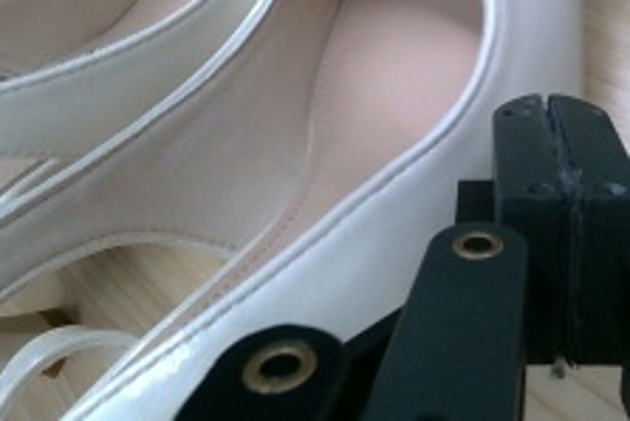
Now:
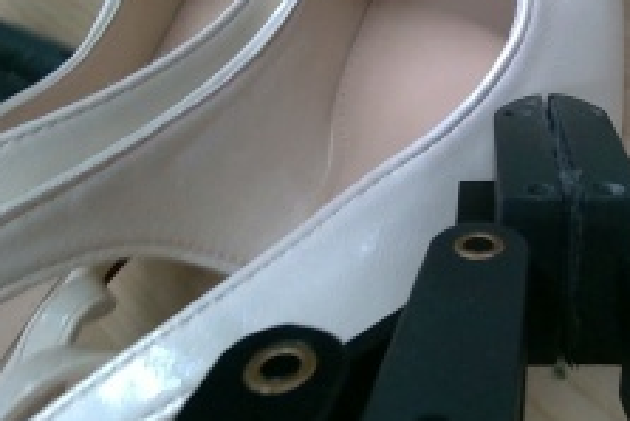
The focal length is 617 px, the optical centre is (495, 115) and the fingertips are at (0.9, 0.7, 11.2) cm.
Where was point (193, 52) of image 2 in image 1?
[169, 32]
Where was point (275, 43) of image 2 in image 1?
[253, 40]
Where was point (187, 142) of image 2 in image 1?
[175, 135]
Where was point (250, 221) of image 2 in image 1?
[237, 208]
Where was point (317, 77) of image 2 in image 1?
[295, 70]
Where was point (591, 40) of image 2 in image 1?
[555, 35]
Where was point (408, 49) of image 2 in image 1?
[382, 42]
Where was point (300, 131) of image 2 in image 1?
[281, 122]
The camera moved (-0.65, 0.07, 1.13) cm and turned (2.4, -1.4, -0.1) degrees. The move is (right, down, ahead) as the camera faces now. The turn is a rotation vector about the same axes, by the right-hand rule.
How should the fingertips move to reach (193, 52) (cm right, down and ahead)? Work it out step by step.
In image 1: (169, 32)
Lens distortion: small
With the camera's turn undone = (169, 32) rotated by (-2.4, 1.4, 0.1) degrees = (190, 59)
Shift in y = 59 - 52 = 7 px, too small to triangulate
Depth by eye ≈ 12.9 cm
Right of the camera = (x - centre x) * depth / focal length = (193 - 495) * 12.9 / 617 = -6.3 cm
Down from the camera = (y - centre y) * depth / focal length = (52 - 115) * 12.9 / 617 = -1.3 cm
From the fingertips = (right, down, depth) - fingertips = (-6.3, -1.3, 12.9) - (0.9, 0.7, 11.2) = (-7.2, -2.0, 1.7) cm
Would the fingertips close on that exact spot? no
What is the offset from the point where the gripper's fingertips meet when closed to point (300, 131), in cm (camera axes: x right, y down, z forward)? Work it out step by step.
In image 1: (281, 122)
Lens distortion: too large to triangulate
Depth by eye ≈ 14.9 cm
Right of the camera = (x - centre x) * depth / focal length = (300 - 495) * 14.9 / 617 = -4.7 cm
Down from the camera = (y - centre y) * depth / focal length = (131 - 115) * 14.9 / 617 = 0.4 cm
From the fingertips = (right, down, depth) - fingertips = (-4.7, 0.4, 14.9) - (0.9, 0.7, 11.2) = (-5.6, -0.3, 3.7) cm
Would the fingertips close on that exact spot? no
